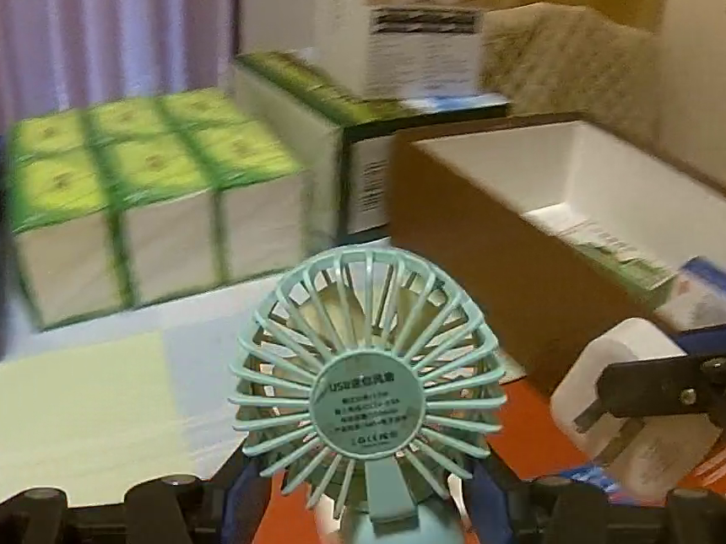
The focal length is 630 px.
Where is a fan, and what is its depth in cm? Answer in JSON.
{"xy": [367, 394], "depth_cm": 12.9}
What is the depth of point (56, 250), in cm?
42.9
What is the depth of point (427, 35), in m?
0.551
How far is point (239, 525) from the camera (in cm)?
11.3
